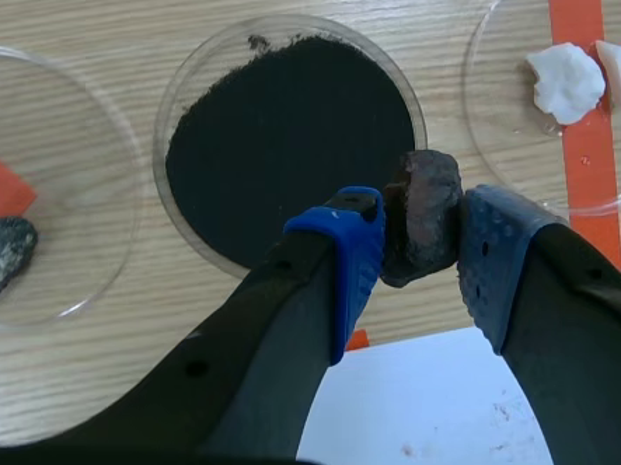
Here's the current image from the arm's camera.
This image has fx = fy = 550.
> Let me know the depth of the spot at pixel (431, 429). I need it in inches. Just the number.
8.2
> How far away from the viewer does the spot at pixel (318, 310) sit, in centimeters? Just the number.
11.7
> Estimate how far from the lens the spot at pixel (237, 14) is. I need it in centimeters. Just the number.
18.1
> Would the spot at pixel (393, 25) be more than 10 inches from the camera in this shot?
no
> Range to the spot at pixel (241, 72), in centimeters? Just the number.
18.4
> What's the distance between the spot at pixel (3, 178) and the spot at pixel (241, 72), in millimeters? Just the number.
85
